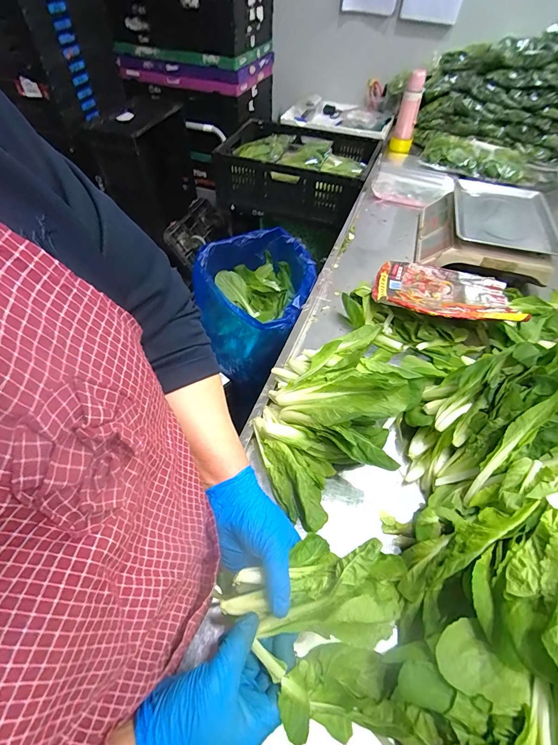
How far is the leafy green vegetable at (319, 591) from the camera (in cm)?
33.3
